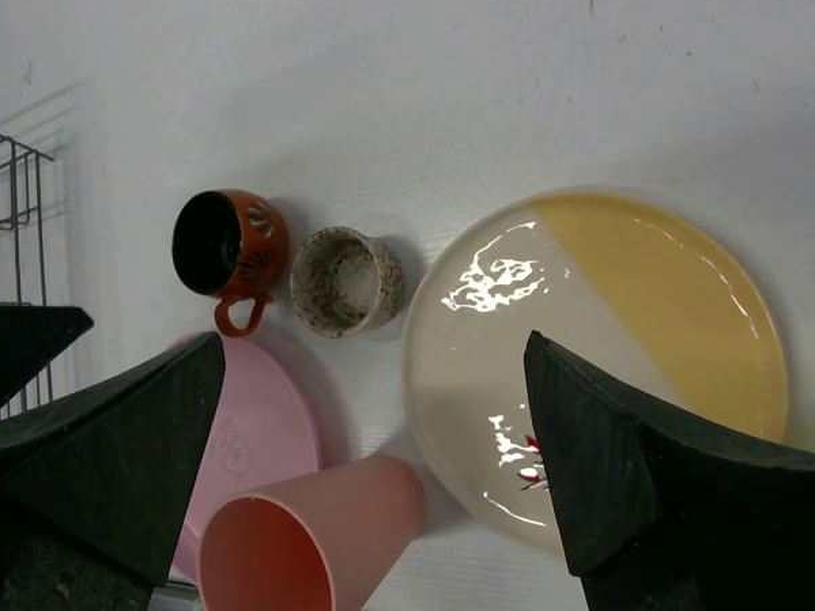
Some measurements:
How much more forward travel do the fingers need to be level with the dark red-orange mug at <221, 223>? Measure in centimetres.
21.4 cm
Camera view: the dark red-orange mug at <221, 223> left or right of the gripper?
Left
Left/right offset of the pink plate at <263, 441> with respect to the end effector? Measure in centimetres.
Left: 9.4 cm
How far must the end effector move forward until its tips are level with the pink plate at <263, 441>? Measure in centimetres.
8.8 cm
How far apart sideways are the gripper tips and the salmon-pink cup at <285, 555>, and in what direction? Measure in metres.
Left: 0.055 m
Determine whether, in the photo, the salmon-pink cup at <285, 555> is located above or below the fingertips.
Below
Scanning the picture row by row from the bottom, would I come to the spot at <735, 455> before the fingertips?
Yes
